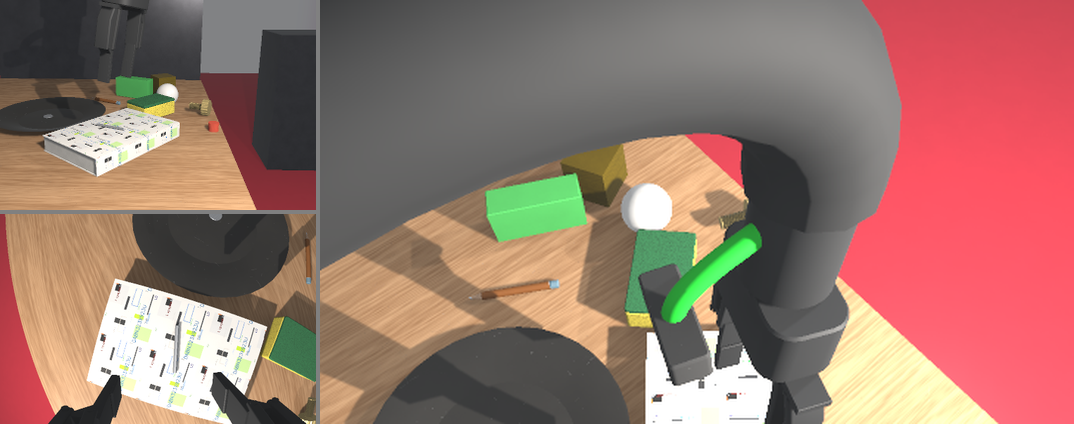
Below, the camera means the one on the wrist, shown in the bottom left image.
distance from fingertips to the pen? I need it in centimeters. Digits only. 30.7
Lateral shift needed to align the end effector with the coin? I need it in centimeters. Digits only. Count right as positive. 8.5
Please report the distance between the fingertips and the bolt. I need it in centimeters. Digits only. 27.0
